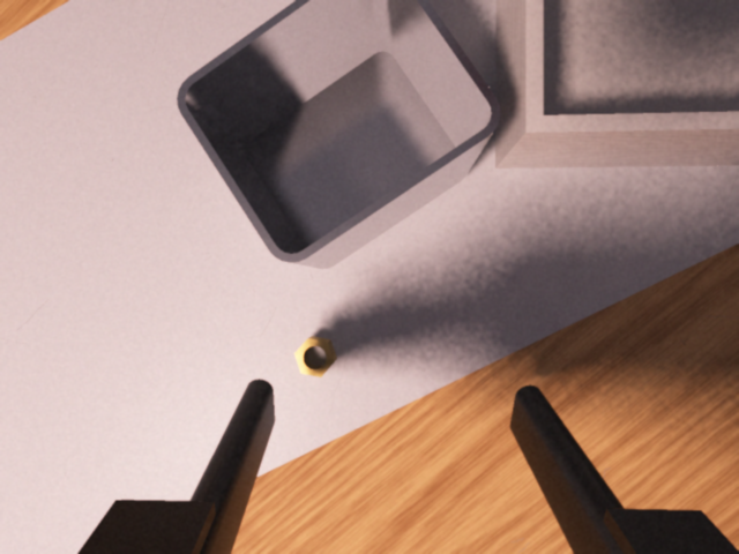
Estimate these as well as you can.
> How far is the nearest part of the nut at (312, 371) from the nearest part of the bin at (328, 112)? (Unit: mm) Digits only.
25
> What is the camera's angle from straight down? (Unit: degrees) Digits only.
4
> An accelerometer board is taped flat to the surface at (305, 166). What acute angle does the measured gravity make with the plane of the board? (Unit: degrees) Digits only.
90
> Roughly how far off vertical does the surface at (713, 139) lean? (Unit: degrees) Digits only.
0
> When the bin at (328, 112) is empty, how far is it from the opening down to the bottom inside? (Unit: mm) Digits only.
42
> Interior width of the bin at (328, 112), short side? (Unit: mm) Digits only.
55
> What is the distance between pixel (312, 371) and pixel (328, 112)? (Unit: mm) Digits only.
95
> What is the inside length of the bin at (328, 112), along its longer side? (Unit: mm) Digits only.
66
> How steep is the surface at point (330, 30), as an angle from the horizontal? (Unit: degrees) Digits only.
90
